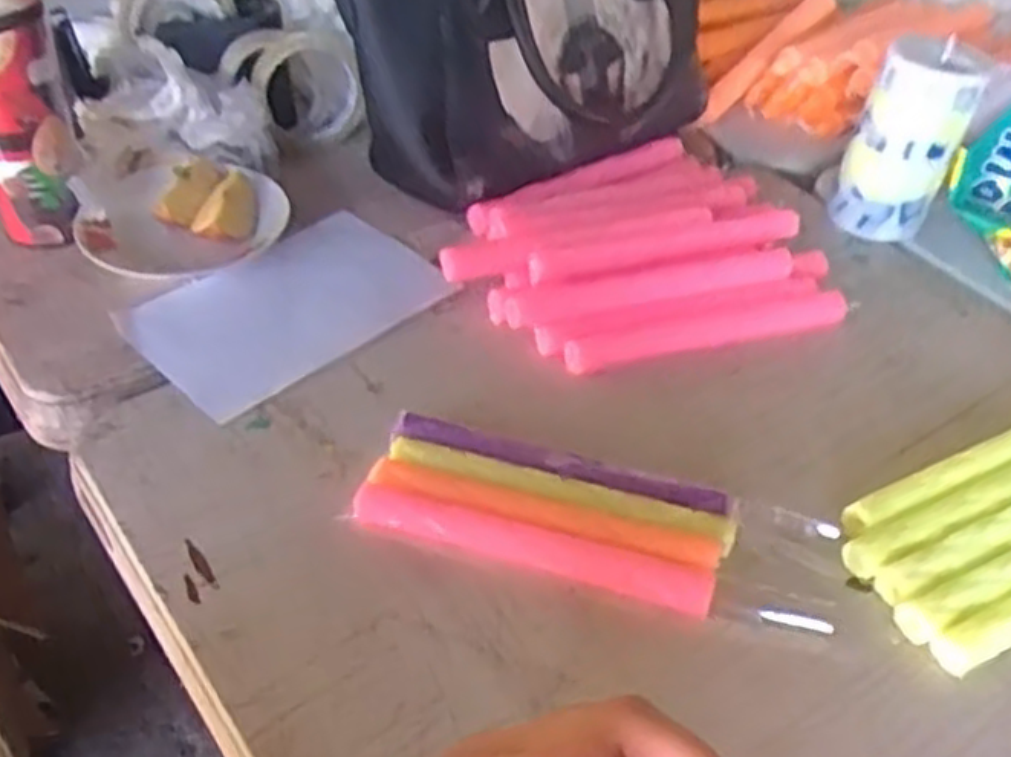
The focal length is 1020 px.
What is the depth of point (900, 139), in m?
0.72
